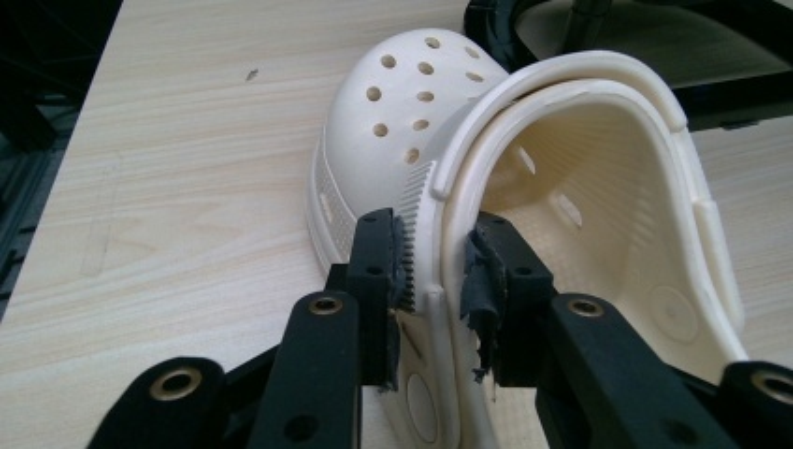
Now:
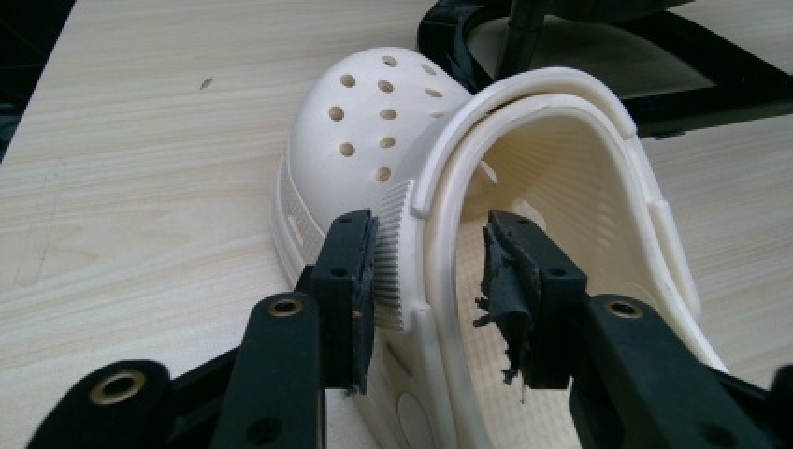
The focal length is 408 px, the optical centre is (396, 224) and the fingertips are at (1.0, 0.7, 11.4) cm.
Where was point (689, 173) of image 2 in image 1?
[763, 167]
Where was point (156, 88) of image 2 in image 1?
[203, 81]
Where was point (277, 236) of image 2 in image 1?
[312, 221]
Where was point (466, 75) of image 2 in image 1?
[509, 59]
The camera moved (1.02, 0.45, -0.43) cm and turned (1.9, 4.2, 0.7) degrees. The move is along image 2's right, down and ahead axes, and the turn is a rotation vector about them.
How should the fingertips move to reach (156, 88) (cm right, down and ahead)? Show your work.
Match in image 1: (203, 81)
Lens distortion: small, but the point shifts too little to triangulate reliably
Depth ≈ 28.4 cm
Right of the camera ≈ -16.9 cm
Down from the camera ≈ -9.6 cm
From the fingertips = (right, down, depth) - fingertips = (-16.9, -9.6, 28.4) - (1.0, 0.7, 11.4) = (-17.9, -10.3, 17.0) cm
Between the fingers? no
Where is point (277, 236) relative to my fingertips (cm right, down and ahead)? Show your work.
Match in image 1: (312, 221)
Lens distortion: small
Without the rotation = (312, 221) rotated by (-1.9, -4.2, -0.7) degrees = (280, 236)
Parallax in x = 280 - 277 = 3 px, too small to triangulate
Depth ≈ 18.3 cm
Right of the camera = (x - centre x) · depth / focal length = (277 - 396) · 18.3 / 408 = -5.3 cm
Down from the camera = (y - centre y) · depth / focal length = (236 - 224) · 18.3 / 408 = 0.5 cm
From the fingertips = (right, down, depth) - fingertips = (-5.3, 0.5, 18.3) - (1.0, 0.7, 11.4) = (-6.3, -0.2, 6.9) cm
Between the fingers? no
